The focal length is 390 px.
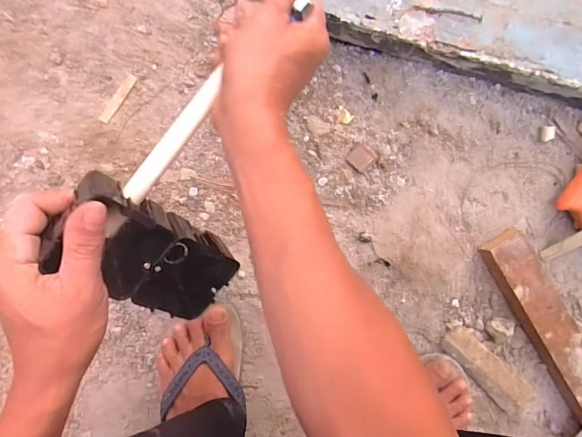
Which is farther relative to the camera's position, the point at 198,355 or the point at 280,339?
the point at 198,355

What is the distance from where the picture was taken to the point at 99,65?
53.0 cm

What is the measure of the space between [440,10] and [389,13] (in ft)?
0.19

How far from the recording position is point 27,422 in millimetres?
256

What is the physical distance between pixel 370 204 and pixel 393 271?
0.10m

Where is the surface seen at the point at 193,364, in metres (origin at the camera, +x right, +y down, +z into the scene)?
(-0.122, 0.183, 0.490)

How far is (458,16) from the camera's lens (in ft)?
1.47

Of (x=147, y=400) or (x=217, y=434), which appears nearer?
(x=217, y=434)

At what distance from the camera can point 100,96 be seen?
530mm

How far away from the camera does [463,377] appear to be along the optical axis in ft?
1.74

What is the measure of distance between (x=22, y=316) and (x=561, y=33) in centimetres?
60.2

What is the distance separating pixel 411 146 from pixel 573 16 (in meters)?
0.24

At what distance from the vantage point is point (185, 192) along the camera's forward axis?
538mm

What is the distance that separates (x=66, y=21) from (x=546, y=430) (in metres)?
0.87

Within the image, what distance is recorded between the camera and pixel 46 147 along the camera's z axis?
52.8 centimetres

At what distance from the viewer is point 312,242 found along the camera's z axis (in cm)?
26.1

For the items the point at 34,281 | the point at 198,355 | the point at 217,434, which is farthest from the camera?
the point at 198,355

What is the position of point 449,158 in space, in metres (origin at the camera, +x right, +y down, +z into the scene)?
(0.211, -0.080, 0.516)

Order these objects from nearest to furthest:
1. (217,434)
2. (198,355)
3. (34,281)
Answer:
(34,281), (217,434), (198,355)

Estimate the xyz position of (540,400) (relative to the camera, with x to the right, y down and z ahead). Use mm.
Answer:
(352, 256, 547)

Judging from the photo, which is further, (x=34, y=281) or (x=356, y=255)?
(x=356, y=255)

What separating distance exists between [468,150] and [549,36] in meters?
0.15

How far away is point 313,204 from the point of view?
0.27 m
